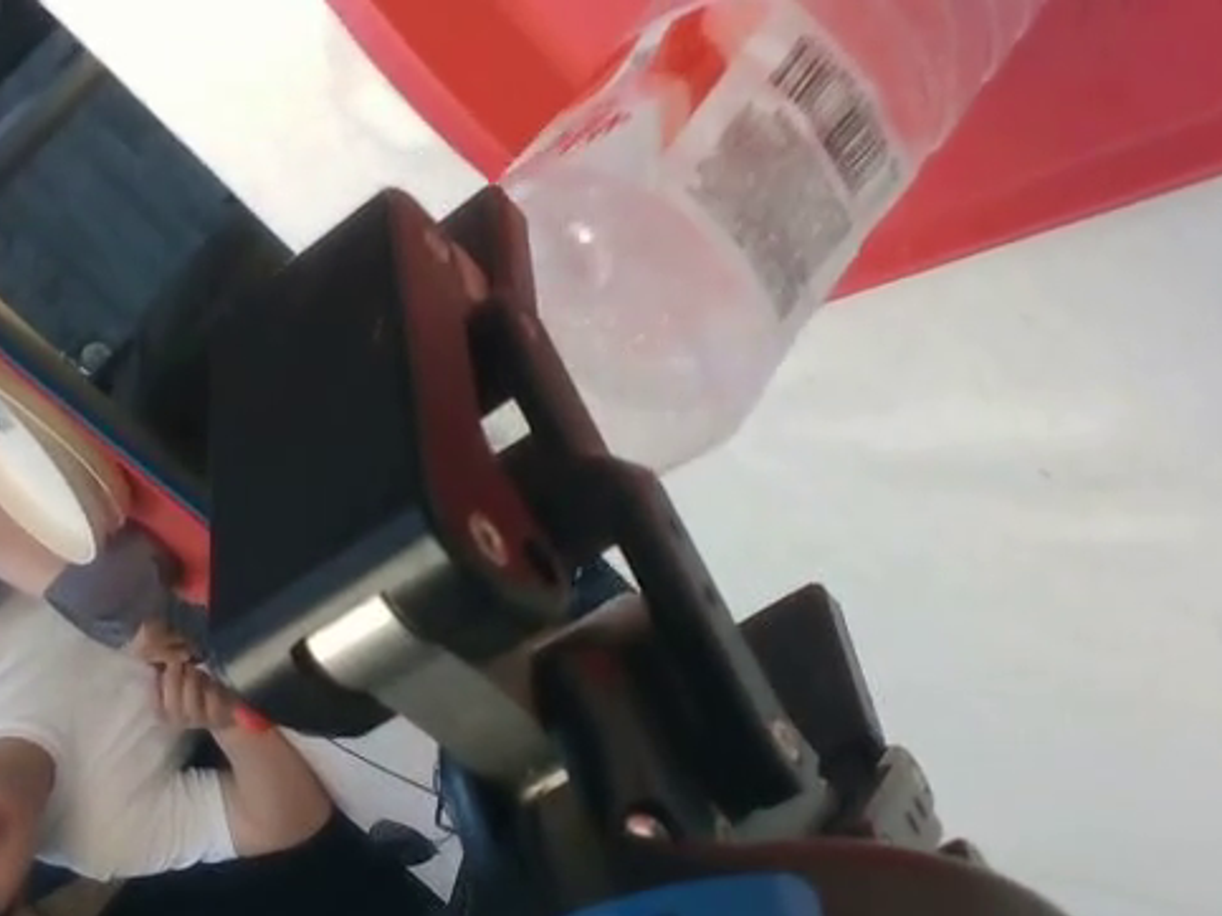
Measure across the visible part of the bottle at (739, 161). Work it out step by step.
True span: about 5.5 cm
Endpoints: (613, 70), (857, 247)
Apparent span = sqrt((857 - 613)^2 + (247 - 70)^2) = 301 px
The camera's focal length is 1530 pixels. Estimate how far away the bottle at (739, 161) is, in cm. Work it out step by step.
Depth = focal length * true span / apparent span = 1530 * 5.5 / 301 = 28.0 cm
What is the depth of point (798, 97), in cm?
27.2
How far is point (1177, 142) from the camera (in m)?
0.372
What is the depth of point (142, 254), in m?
2.748
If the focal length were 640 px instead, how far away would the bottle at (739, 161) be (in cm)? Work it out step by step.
Depth = focal length * true span / apparent span = 640 * 5.5 / 301 = 11.7 cm
